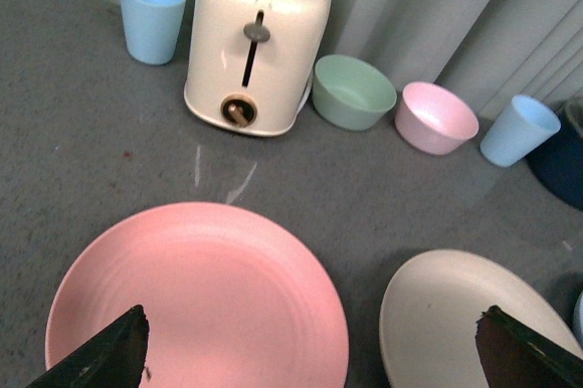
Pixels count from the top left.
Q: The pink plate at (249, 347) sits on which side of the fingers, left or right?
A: Left.
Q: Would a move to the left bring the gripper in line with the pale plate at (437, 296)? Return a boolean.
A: False
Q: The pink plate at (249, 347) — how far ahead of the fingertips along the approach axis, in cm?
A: 16.0 cm.
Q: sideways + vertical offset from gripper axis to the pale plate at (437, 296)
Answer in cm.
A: Right 15.6 cm / down 18.4 cm.
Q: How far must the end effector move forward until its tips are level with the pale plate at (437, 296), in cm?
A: 24.3 cm.
